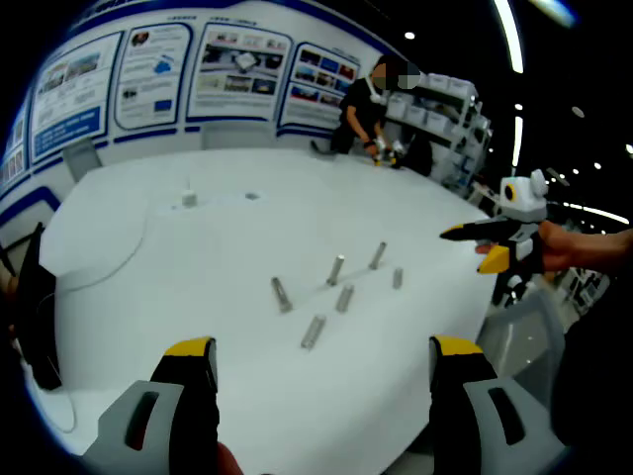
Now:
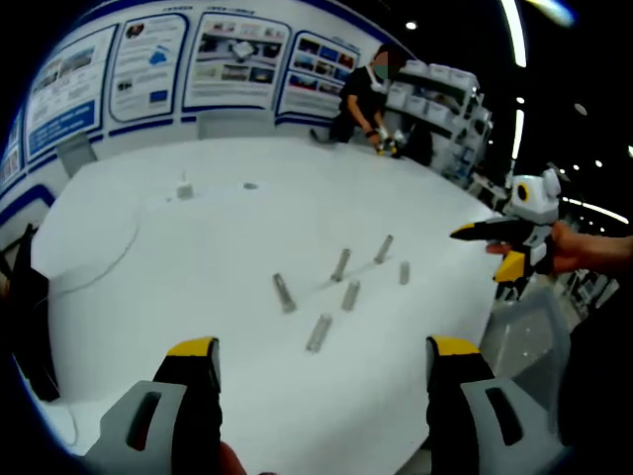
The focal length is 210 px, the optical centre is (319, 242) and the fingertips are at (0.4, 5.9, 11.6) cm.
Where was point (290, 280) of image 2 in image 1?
[287, 283]
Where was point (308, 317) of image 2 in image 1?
[303, 317]
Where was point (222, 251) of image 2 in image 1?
[223, 257]
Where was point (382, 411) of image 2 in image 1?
[381, 411]
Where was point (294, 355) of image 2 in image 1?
[290, 355]
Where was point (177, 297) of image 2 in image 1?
[180, 298]
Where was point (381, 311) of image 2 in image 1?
[374, 313]
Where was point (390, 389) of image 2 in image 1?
[388, 389]
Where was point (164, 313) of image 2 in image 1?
[167, 312]
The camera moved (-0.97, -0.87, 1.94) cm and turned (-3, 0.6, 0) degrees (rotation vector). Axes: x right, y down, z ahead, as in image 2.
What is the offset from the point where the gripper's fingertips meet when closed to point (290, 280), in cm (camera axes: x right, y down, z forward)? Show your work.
In image 1: (287, 283)
Lens distortion: small
With the camera's turn undone = (287, 283) rotated by (3, -0.6, 0) degrees = (285, 272)
Shift in y = 272 - 280 = -8 px, too small to triangulate
Depth ≈ 30.1 cm
Right of the camera ≈ -4.3 cm
Down from the camera ≈ 5.6 cm
Offset = (right, down, depth) - fingertips = (-4.3, 5.6, 30.1) - (0.4, 5.9, 11.6) = (-4.7, -0.3, 18.5) cm
Between the fingers? no
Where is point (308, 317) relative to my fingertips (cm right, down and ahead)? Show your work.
In image 1: (303, 317)
Lens distortion: small
With the camera's turn undone = (303, 317) rotated by (3, -0.6, 0) degrees = (301, 305)
Shift in y = 305 - 317 = -12 px
Pixels from centre = 305 - 242 = 63 px
Depth = (focal length × move down - pixels from centre × move ahead) / shift = (210 × (-0.87) - 63 × 1.94) / (-12) = (-182.7 - 122.22) / (-12) = -304.92 / (-12) = 25.4 cm
Right of the camera ≈ -1.5 cm
Down from the camera ≈ 9.5 cm
Offset = (right, down, depth) - fingertips = (-1.5, 9.5, 25.4) - (0.4, 5.9, 11.6) = (-1.9, 3.6, 13.8) cm
Between the fingers? no
